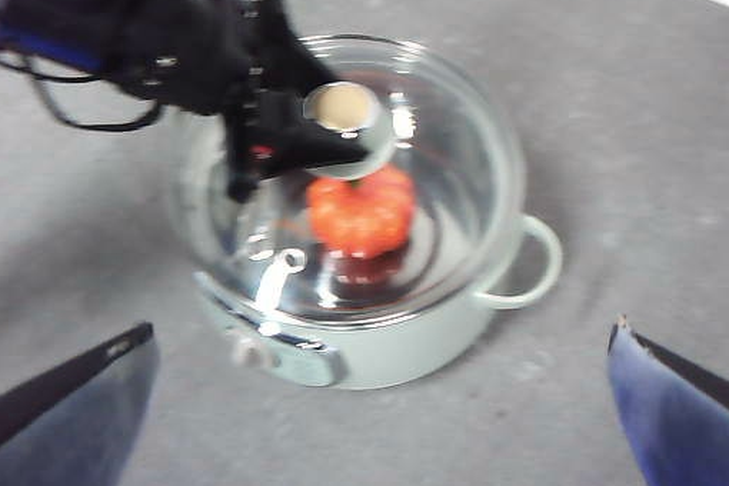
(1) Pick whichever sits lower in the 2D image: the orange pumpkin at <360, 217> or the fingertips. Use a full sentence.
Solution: In the 2D image, the fingertips appear lower than the orange pumpkin at <360, 217>.
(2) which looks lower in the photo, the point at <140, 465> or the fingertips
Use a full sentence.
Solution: The point at <140, 465> is lower in the photo.
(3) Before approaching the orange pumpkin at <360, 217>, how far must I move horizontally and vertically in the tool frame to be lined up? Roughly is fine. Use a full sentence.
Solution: To line the gripper up with the orange pumpkin at <360, 217> in its own frame, it should move 1 inch to the left and 4 inches down.
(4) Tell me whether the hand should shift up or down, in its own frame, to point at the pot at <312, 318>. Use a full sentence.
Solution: For pointing at the pot at <312, 318>, the required vertical shift in the tool frame is down.
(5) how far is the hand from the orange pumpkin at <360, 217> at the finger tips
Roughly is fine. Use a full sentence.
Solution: Measured at the fingertips, my distance to the orange pumpkin at <360, 217> is 13 inches.
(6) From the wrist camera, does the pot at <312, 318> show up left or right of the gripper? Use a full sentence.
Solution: To center on the pot at <312, 318>, the arm must translate left.
